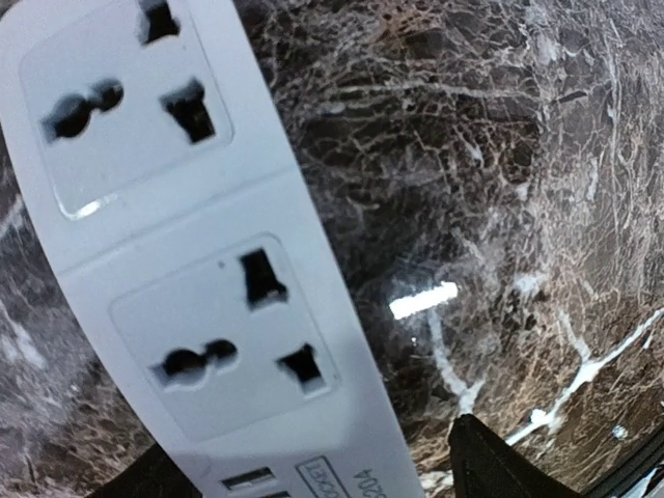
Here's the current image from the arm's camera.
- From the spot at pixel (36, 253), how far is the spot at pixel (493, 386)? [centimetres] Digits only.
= 15.2
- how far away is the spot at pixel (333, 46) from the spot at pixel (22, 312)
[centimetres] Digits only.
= 11.7
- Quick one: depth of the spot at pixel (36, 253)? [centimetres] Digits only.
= 7.7
